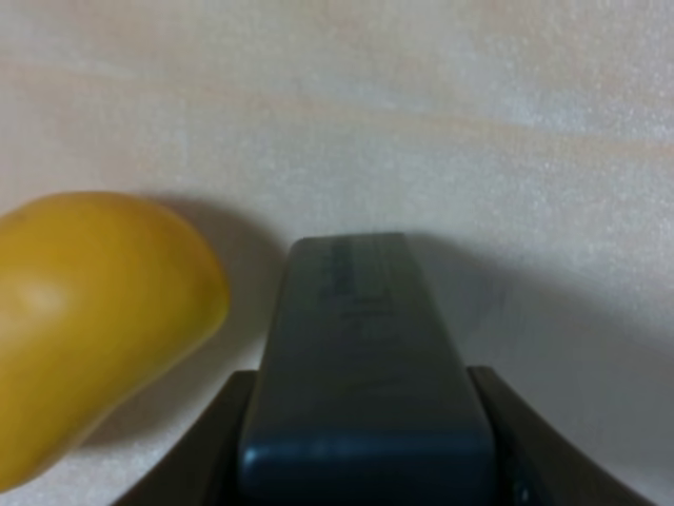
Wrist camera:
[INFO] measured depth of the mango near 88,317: 15.2 cm.
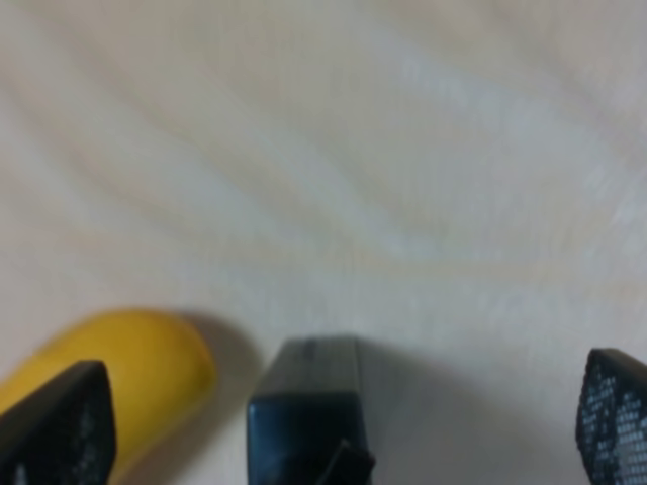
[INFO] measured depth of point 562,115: 27.0 cm.
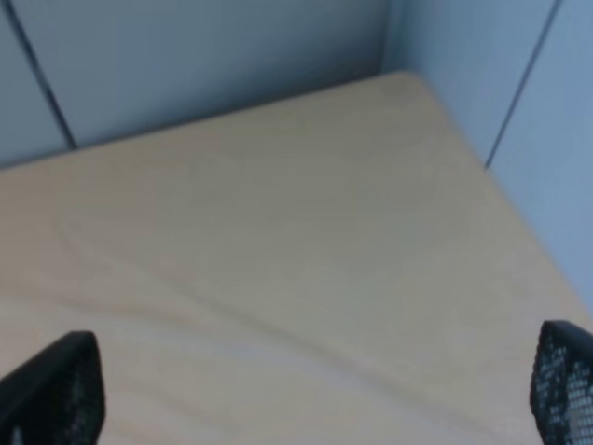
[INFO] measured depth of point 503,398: 43.3 cm.
